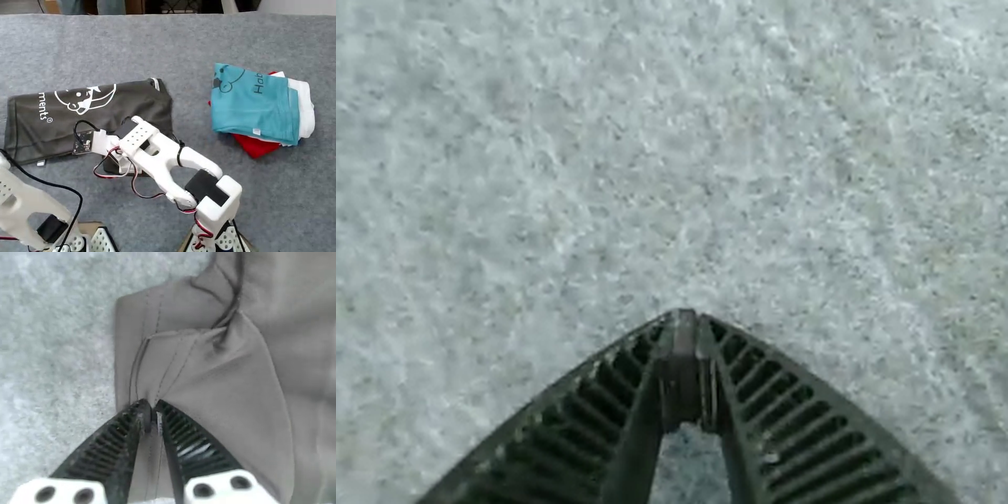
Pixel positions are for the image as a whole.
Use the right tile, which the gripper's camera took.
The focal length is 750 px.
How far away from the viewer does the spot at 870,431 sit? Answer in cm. 9.5 centimetres
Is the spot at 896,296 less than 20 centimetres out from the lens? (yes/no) Yes
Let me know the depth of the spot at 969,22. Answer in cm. 13.9 centimetres
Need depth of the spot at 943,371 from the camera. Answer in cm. 13.6 centimetres
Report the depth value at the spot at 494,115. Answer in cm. 13.5 centimetres
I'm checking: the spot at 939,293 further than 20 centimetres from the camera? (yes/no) No
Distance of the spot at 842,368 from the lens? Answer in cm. 13.6 centimetres
